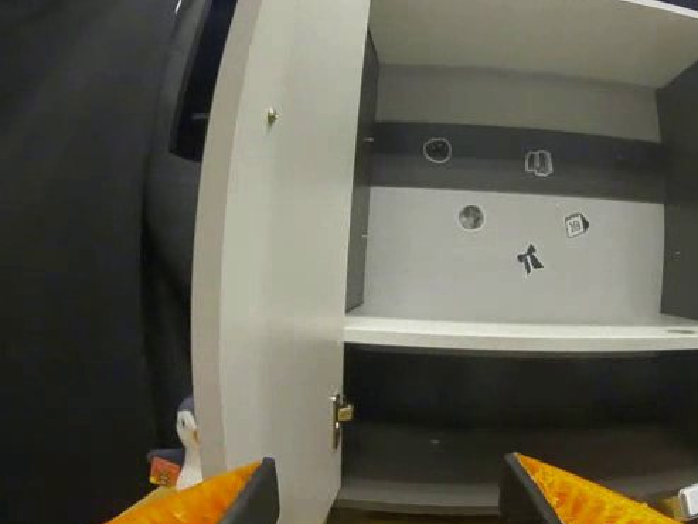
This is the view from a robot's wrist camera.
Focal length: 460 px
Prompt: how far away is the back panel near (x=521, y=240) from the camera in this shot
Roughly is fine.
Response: About 27 inches from the camera.

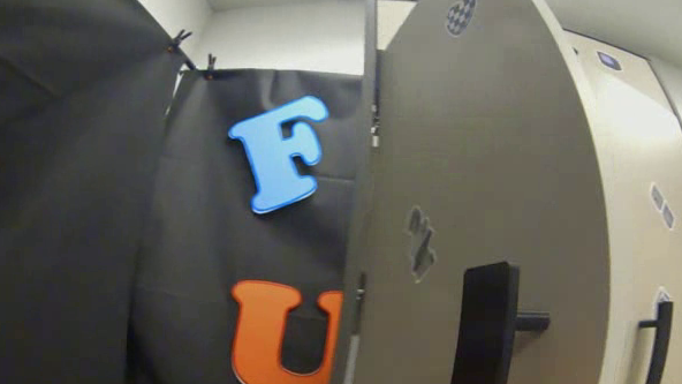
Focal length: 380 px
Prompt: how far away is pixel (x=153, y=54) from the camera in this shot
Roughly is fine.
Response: About 33 inches from the camera.

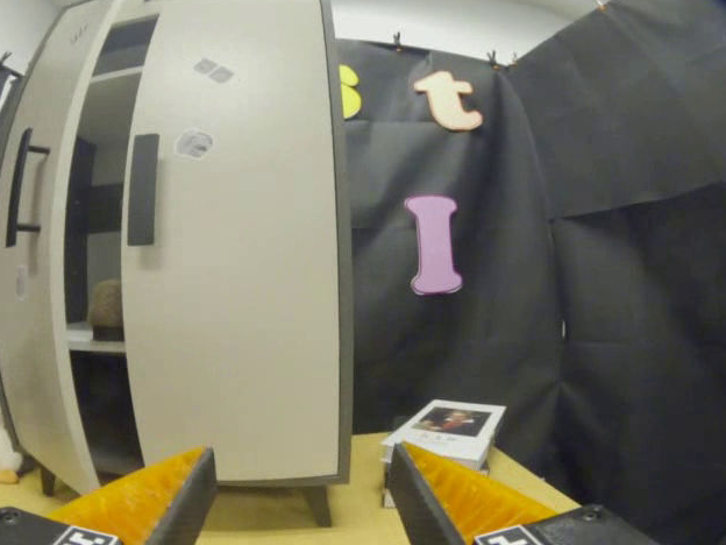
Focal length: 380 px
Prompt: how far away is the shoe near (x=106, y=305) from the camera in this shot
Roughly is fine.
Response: About 14 inches from the camera.

